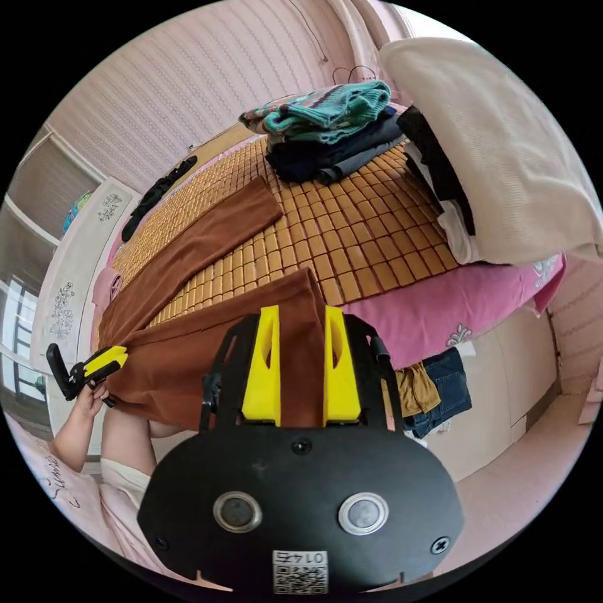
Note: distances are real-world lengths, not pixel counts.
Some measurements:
The vector from the spot at (x=364, y=315) to the spot at (x=422, y=277) has a length of 8 cm.
The vector from the spot at (x=345, y=217) to the spot at (x=353, y=282) has a length of 11 cm.
The vector from the spot at (x=455, y=261) to the spot at (x=210, y=291) has a length of 37 cm.
The distance from the camera to the spot at (x=422, y=277) comes out to 18 cm.
The spot at (x=210, y=291) is at a depth of 28 cm.
Of the spot at (x=345, y=217) and the spot at (x=364, y=315), nearest the camera position is the spot at (x=364, y=315).
